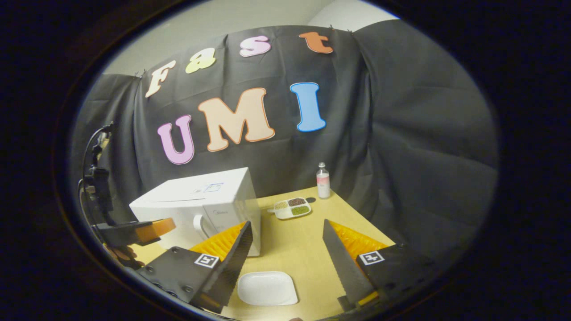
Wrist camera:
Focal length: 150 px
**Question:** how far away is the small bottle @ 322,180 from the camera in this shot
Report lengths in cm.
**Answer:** 60.8 centimeters

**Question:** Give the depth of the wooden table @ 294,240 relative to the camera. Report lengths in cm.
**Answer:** 41.1 centimeters

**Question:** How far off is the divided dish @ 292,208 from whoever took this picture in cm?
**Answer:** 59.8 centimeters

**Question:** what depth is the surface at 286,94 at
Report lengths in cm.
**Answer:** 62.2 centimeters

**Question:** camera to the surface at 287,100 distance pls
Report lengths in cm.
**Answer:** 63.4 centimeters

